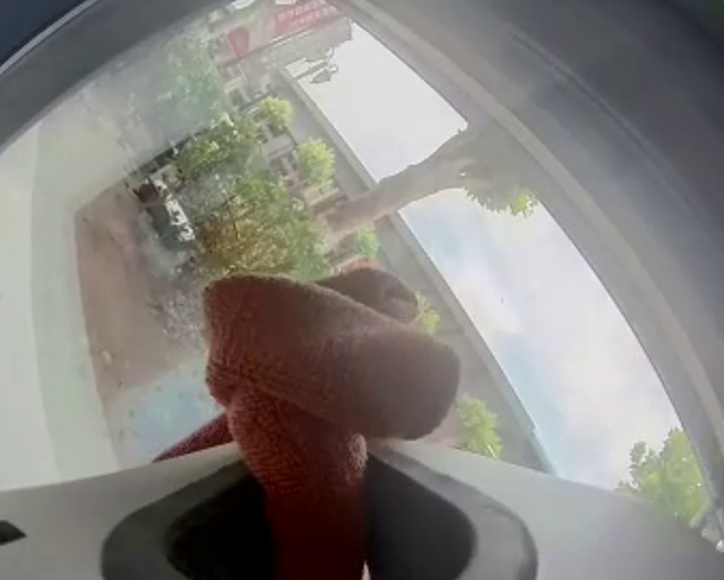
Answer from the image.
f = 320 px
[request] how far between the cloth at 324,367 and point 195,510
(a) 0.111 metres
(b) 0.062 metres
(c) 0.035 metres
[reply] c
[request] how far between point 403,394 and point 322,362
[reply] 0.020 metres
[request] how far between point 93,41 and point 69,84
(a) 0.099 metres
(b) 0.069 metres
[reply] a
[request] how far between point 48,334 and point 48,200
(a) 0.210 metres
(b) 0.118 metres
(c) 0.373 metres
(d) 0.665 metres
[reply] c
